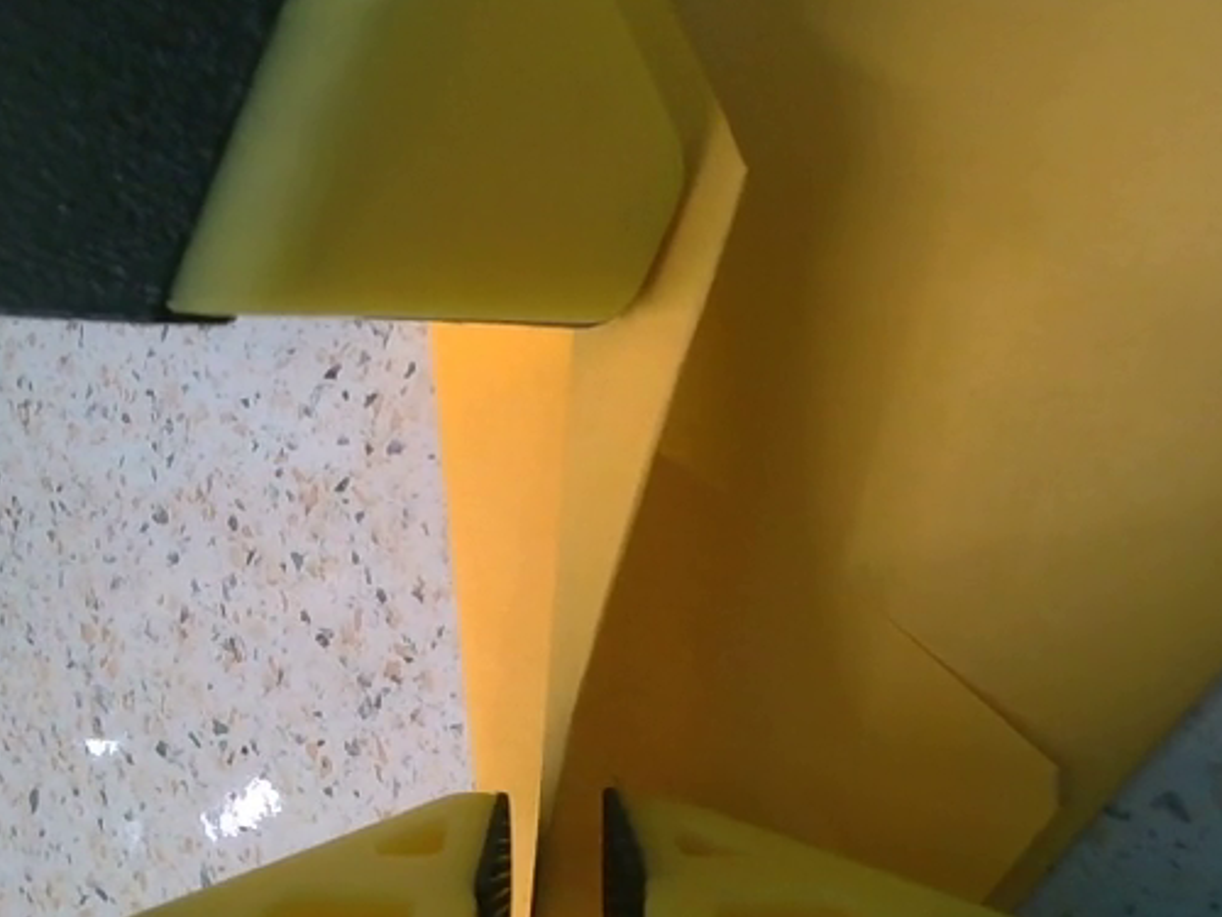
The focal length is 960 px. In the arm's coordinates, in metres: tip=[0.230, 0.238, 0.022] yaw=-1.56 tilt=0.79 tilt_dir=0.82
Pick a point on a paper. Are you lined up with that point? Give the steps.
Paper: at (910, 380)
Going straight down, the gripper lands at: (582, 831)
Offset right in the picture ≈ 0.030 m
Offset up in the picture ≈ 0.044 m
Picture right, in the arm's axes = (cos(yaw), sin(yaw)) = (cos(-1.56), sin(-1.56)) = (0.011, -1.000)
Picture up, in the arm's axes = (-sin(yaw), cos(yaw)) = (1.000, 0.011)
Move = offset right * picture right + offset up * picture up = 0.030 * (0.011, -1.000) + 0.044 * (1.000, 0.011) = (0.044, -0.030) m
Goal = tip + move = (0.230, 0.238) + (0.044, -0.030) = (0.274, 0.208) m
Length of the move = sqrt(0.044^2 + (-0.030)^2) = 0.053 m
Lined up (within 0.02 m)? 0.053 >= 0.02, so no
